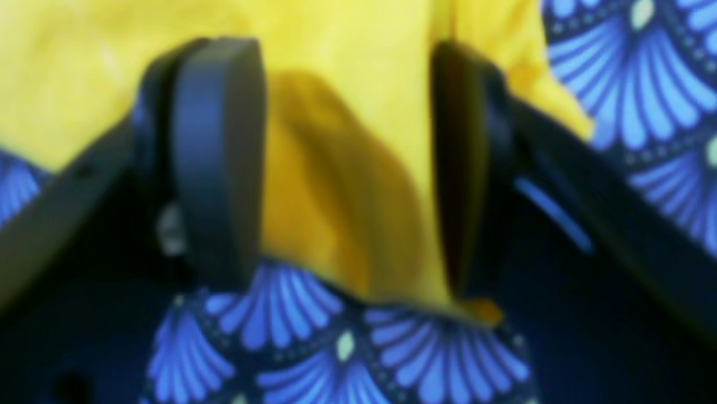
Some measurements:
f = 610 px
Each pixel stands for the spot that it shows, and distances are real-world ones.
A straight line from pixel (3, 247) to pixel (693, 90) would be 11 cm long.
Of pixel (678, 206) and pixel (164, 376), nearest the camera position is pixel (678, 206).
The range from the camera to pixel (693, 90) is 10 cm.
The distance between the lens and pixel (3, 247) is 7 cm.
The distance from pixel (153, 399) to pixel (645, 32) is 13 cm.
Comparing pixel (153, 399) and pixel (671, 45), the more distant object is pixel (153, 399).
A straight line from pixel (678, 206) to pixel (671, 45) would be 3 cm long.
